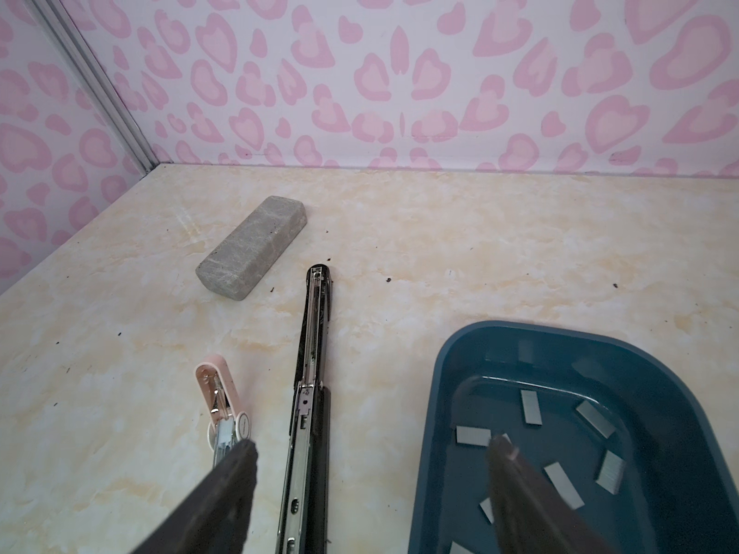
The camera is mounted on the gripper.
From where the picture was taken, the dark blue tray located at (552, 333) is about 238 mm away.
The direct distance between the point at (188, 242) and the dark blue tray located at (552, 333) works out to 497 mm.
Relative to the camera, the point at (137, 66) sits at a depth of 577 mm.
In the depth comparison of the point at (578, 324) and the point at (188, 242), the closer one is the point at (578, 324).
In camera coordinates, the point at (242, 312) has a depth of 379 mm.
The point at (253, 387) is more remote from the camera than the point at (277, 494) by 63 mm.
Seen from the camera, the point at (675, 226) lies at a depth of 377 mm.
